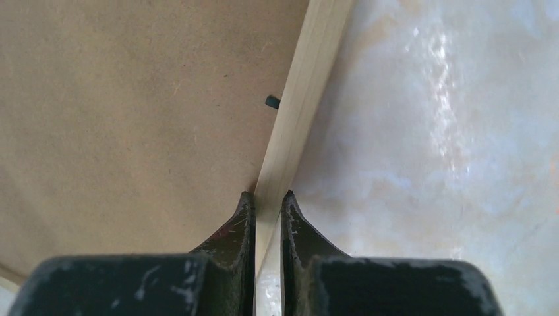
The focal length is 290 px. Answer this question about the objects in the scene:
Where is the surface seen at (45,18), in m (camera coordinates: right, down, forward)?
(-0.123, -0.075, 0.148)

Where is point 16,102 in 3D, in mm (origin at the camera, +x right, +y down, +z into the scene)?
(-162, -36, 173)

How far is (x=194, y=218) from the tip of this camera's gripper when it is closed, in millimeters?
59

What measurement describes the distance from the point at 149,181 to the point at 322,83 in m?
0.121

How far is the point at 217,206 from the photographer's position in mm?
169

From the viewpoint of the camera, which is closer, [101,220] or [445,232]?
[445,232]

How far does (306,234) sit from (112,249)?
177 millimetres

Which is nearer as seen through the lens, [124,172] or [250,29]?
[250,29]

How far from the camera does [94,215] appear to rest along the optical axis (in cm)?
19.6

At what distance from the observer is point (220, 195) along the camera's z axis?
16.6 cm

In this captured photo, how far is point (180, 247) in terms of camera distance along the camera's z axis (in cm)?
18.9

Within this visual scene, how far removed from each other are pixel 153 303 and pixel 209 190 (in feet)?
0.457

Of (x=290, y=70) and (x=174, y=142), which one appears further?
(x=174, y=142)

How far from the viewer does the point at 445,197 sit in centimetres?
13.3

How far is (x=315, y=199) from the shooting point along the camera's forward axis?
0.495 feet

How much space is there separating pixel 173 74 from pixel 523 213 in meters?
0.178

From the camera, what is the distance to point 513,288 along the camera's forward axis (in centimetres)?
14.0

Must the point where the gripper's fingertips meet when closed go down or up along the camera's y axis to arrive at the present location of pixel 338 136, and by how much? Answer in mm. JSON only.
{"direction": "up", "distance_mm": 32}

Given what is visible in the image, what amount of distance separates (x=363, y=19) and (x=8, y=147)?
0.236m

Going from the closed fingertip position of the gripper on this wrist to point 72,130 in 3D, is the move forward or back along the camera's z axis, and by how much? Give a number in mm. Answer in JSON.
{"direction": "forward", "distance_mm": 23}

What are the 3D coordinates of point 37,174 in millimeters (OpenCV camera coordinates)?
(-166, 10, 193)

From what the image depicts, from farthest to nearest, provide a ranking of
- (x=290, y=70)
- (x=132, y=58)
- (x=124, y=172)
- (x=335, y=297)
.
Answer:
1. (x=124, y=172)
2. (x=132, y=58)
3. (x=290, y=70)
4. (x=335, y=297)

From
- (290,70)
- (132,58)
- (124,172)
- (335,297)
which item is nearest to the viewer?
(335,297)

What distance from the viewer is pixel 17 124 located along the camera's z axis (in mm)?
180

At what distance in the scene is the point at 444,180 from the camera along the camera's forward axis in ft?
0.426

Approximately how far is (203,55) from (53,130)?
11.5cm

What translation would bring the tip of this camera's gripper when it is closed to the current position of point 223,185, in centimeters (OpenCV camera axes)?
(-2.8, -0.6, 1.4)
